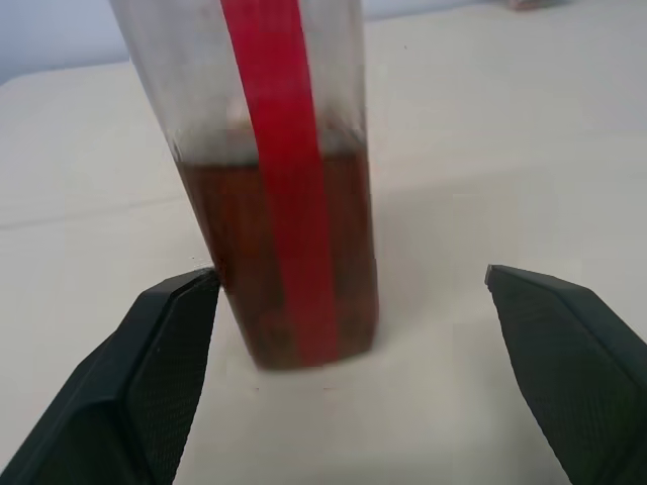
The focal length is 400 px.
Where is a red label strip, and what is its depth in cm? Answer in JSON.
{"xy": [266, 30], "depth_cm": 6.9}
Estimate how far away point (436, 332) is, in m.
0.13
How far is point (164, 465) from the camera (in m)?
0.07
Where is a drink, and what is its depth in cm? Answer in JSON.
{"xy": [225, 192], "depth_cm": 8.7}
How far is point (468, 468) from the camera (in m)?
0.09
